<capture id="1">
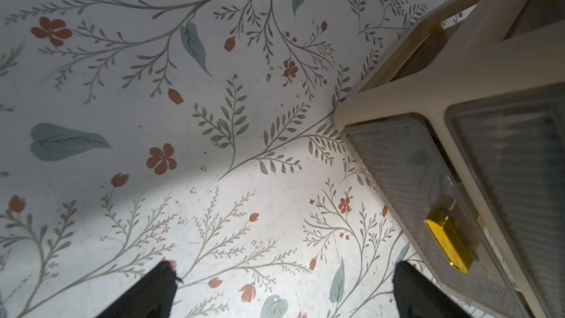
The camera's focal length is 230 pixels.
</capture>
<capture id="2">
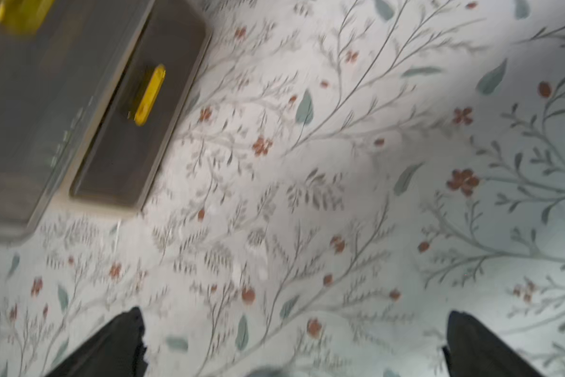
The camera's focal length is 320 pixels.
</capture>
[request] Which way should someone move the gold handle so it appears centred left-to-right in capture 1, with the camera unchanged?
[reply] left
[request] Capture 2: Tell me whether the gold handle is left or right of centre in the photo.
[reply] left
